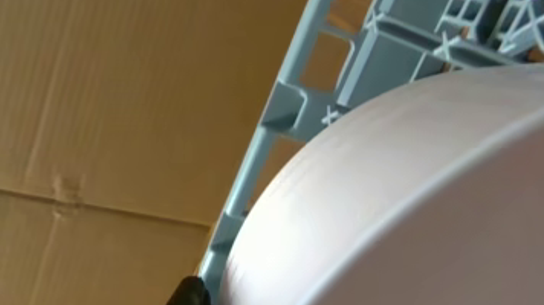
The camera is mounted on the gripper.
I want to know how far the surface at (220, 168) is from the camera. 54.1 centimetres, roughly.
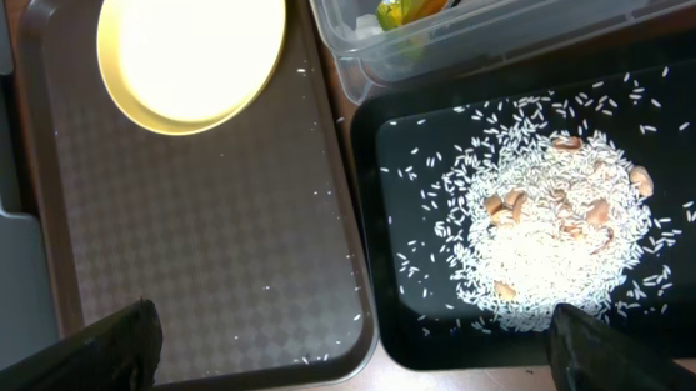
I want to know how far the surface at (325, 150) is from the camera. 32.6 centimetres, roughly.
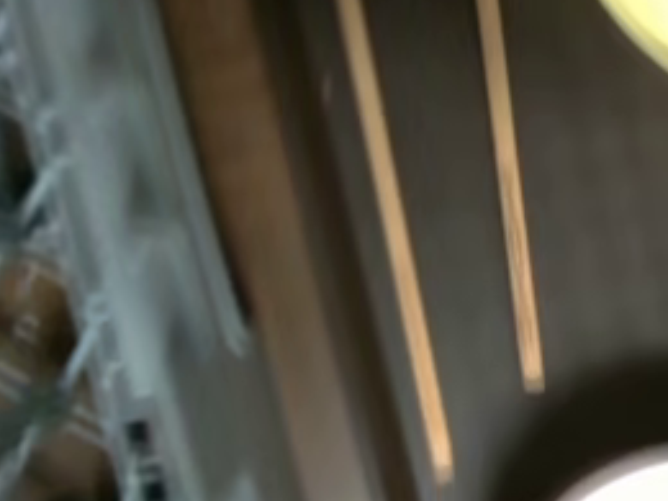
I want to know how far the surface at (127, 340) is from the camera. 18.8 centimetres, roughly.
